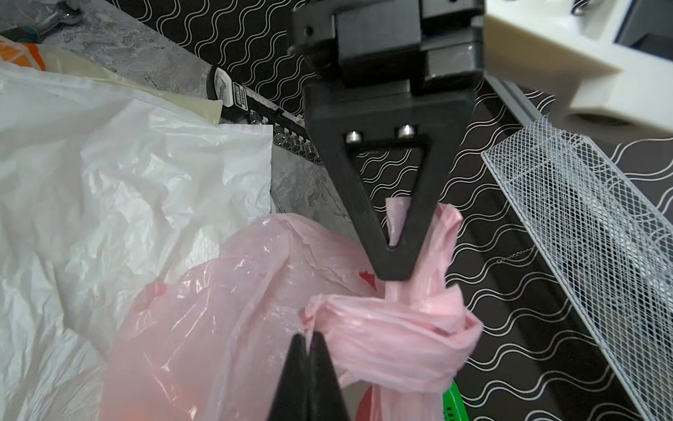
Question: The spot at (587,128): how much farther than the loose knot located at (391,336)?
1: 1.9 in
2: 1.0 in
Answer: 2: 1.0 in

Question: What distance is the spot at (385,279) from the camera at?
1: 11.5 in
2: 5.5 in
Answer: 2: 5.5 in

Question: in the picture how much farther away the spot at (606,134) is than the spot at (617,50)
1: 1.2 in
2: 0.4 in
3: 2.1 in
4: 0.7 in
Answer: 1: 1.2 in

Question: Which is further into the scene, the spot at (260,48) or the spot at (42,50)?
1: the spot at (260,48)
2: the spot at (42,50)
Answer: 1: the spot at (260,48)

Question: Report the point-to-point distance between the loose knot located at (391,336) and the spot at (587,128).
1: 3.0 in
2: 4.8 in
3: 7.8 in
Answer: 2: 4.8 in

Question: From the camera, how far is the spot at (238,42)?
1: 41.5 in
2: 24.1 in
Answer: 2: 24.1 in

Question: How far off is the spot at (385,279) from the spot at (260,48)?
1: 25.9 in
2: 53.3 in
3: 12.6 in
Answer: 1: 25.9 in

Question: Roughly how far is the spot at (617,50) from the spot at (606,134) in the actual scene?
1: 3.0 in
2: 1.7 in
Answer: 2: 1.7 in

